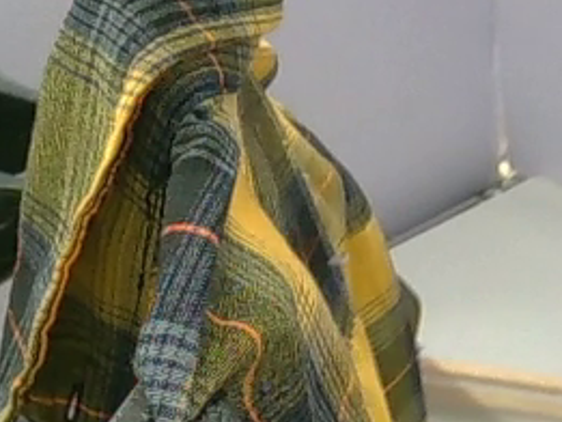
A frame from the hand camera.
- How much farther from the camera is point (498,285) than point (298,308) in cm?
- 75.3 cm
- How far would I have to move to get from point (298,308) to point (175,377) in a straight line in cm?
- 4.3 cm
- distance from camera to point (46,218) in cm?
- 18.2 cm
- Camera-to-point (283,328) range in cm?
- 16.3 cm
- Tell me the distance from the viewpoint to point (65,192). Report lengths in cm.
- 18.0 cm
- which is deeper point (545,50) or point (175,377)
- point (545,50)
